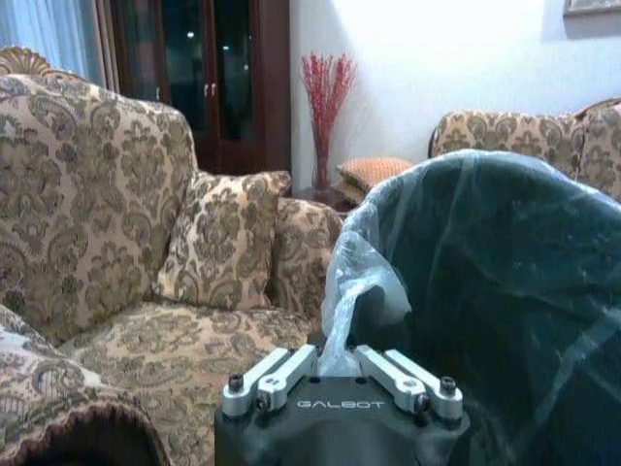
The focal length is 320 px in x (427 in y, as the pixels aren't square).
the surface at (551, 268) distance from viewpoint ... 23.7 cm
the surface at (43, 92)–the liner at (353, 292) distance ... 112.5 cm
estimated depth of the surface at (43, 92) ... 90.2 cm
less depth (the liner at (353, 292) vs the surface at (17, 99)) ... the liner at (353, 292)
